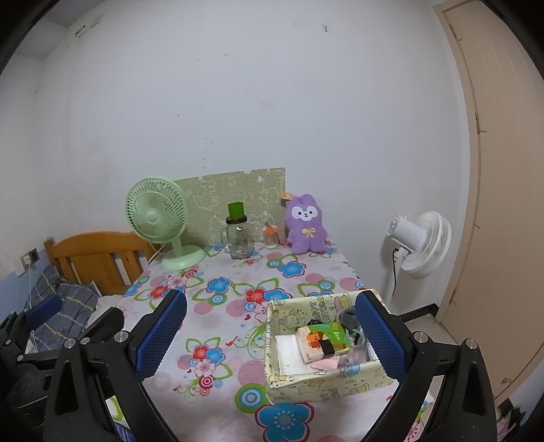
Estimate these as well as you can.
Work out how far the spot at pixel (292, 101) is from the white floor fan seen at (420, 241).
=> about 724 mm
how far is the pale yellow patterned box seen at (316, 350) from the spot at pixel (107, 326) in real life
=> about 251 mm
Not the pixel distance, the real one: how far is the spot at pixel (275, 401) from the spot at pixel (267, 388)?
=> about 50 mm
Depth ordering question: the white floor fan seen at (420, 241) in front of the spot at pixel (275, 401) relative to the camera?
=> no
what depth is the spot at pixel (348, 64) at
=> about 600 mm
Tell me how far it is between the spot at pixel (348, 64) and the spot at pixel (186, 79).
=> about 648 mm
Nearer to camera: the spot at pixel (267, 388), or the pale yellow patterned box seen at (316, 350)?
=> the spot at pixel (267, 388)
